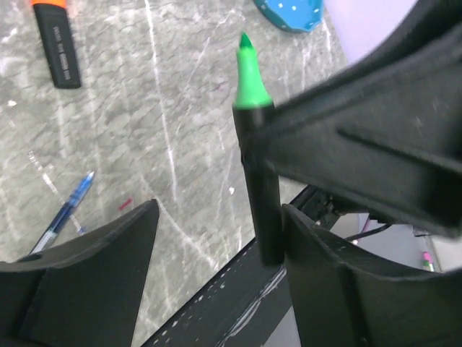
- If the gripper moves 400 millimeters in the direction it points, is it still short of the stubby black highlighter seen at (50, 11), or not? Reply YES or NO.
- NO.
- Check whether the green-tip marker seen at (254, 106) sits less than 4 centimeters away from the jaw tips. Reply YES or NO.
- NO.
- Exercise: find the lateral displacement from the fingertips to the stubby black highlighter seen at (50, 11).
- Left: 6.2 inches.
